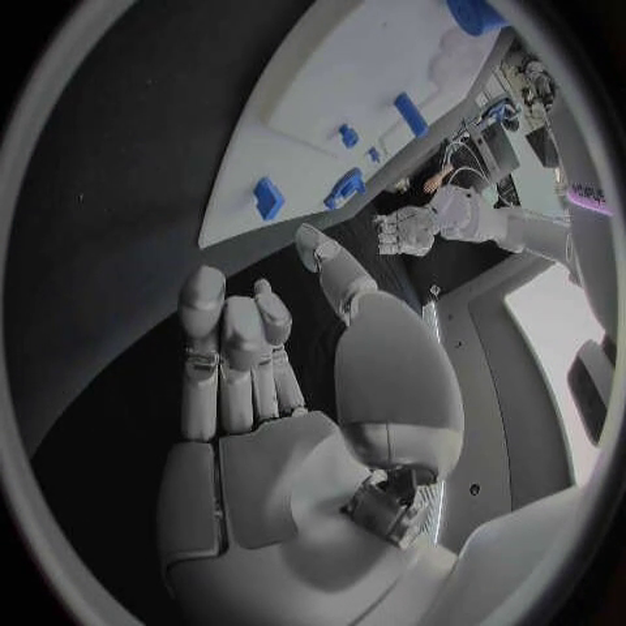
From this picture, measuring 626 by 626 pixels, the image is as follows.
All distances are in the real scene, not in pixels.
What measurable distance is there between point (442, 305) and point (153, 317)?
3.388 metres

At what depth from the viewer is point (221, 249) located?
202 mm

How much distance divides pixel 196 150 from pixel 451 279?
3.385 m

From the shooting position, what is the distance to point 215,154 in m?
0.087

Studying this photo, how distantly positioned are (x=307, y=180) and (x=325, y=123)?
9.4 centimetres

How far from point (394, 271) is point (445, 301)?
1227mm

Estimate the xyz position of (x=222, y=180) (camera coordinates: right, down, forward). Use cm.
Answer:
(-6.1, -7.5, 10.3)

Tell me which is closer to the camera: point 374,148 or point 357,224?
point 374,148

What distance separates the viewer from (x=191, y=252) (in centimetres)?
15.2

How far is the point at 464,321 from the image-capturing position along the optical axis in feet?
6.353

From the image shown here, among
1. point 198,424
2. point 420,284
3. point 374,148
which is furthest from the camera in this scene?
point 420,284

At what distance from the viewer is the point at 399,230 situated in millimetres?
367

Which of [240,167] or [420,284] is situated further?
[420,284]

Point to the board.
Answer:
(352, 78)

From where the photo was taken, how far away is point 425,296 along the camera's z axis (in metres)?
2.766

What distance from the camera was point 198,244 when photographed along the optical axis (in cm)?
14.9

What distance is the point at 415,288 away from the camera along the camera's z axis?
2803 mm

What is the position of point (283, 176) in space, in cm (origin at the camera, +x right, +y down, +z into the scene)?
(-2.4, -10.7, 15.3)
